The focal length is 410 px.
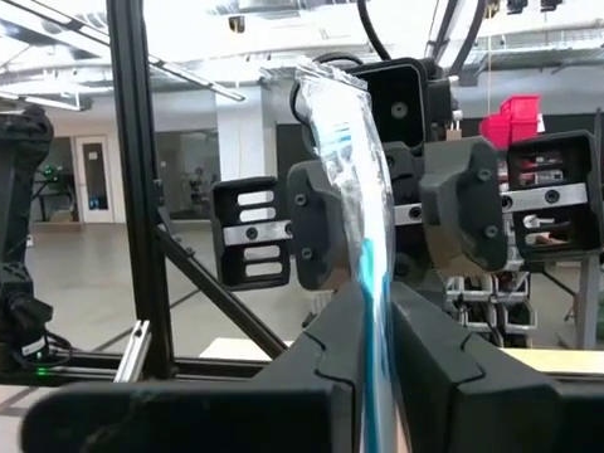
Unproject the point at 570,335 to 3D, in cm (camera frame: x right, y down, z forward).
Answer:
(171.0, 69.3, 243.6)

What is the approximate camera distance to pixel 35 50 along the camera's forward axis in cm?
480.9

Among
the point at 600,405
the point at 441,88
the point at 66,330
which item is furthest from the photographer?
the point at 66,330

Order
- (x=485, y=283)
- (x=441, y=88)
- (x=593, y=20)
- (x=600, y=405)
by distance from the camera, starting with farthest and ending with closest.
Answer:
(x=593, y=20) → (x=485, y=283) → (x=441, y=88) → (x=600, y=405)

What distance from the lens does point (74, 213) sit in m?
5.308

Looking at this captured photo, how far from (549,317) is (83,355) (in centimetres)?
294.1

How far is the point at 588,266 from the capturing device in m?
2.109

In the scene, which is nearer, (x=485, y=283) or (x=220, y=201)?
(x=220, y=201)

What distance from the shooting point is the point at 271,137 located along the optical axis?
5180 millimetres

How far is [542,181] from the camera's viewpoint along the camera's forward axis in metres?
0.184

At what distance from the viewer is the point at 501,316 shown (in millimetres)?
1981

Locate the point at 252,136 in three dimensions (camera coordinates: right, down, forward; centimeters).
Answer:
(-61.3, -113.5, 519.1)

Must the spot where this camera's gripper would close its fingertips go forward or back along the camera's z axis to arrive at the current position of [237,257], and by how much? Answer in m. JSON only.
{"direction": "forward", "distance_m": 0.106}

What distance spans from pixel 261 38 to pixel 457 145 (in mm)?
4855

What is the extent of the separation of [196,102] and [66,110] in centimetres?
156.6

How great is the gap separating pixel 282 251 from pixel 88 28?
4.857 m

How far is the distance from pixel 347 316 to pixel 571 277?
3.949 meters

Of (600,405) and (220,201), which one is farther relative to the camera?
(220,201)

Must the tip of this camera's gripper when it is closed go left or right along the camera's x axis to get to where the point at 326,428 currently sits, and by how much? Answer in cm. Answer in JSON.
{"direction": "left", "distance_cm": 1.7}

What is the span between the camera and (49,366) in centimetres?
63.9

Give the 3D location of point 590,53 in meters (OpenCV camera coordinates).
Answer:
(3.144, -1.886, 4.150)

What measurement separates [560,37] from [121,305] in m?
4.990

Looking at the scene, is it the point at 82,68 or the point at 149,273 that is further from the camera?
the point at 82,68

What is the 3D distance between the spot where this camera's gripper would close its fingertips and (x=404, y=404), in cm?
3.2

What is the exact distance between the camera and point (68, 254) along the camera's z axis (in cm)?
475.9

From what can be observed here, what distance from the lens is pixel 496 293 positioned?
77.89 inches

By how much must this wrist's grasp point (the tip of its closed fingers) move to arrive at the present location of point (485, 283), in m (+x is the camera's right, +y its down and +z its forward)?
(0.925, 0.276, 1.910)
